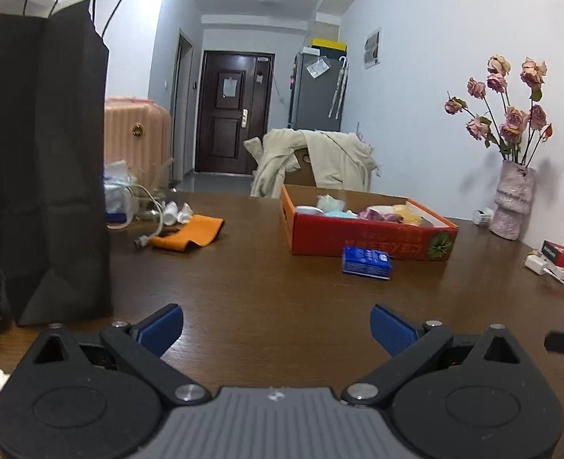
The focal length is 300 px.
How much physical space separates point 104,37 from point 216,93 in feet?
8.11

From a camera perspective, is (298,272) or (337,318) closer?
(337,318)

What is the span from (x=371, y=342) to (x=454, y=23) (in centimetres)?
154.6

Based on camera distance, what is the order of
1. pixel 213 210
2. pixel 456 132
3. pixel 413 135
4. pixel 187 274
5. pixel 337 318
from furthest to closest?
pixel 413 135
pixel 456 132
pixel 213 210
pixel 187 274
pixel 337 318

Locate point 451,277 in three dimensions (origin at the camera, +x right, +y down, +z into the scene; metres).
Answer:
(0.304, 0.084, 0.462)

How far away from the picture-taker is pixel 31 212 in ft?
0.67

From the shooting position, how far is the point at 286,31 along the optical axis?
13.177 feet

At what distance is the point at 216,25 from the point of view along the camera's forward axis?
3889mm

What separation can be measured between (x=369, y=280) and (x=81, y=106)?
0.44 meters

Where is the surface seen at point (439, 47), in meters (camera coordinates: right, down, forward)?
(0.834, -0.963, 1.175)

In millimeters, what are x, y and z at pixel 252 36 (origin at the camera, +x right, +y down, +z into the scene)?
(-481, -3187, 4094)

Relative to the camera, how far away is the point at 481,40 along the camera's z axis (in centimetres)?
84.4

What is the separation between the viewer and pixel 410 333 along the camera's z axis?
0.333 ft

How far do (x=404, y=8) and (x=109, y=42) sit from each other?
2.67m

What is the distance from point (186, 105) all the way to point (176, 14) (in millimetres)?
1505

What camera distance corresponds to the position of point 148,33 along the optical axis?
216.5cm

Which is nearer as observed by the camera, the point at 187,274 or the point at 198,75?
the point at 187,274

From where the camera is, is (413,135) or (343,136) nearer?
(343,136)

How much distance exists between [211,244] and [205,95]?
4702 millimetres

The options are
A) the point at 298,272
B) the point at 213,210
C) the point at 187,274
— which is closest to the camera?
the point at 187,274

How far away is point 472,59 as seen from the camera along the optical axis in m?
0.94

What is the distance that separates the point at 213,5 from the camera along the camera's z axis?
3.33 m

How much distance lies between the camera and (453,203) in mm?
1179
